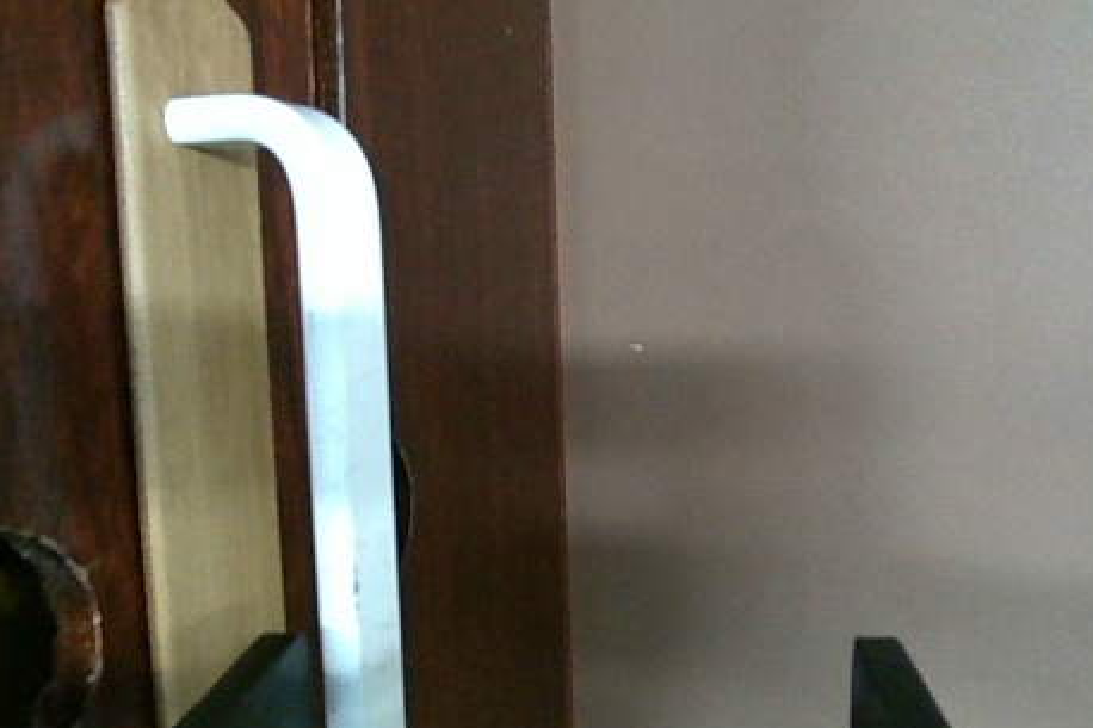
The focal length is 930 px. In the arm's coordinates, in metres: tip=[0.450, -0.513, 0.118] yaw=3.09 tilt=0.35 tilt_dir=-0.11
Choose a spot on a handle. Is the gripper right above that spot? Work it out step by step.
Handle: at (320, 156)
Going straight down, the gripper lands at: (746, 507)
Gap right in the image ≈ -0.027 m
Gap up in the image ≈ 0.092 m
Image right, in the arm's axes = (cos(yaw), sin(yaw)) = (cos(3.09), sin(3.09)) = (-0.999, 0.052)
Image up, in the arm's axes = (-sin(yaw), cos(yaw)) = (-0.052, -0.999)
Move = gap right × image right + gap up × image up = -0.027 × (-0.999, 0.052) + 0.092 × (-0.052, -0.999) = (0.022, -0.093) m
Goal = tip + move = (0.450, -0.513) + (0.022, -0.093) = (0.472, -0.606) m
Length of the move = √(0.022² + (-0.093)²) = 0.096 m
Lined up (within 0.02 m)? 0.096 ≥ 0.02, so no
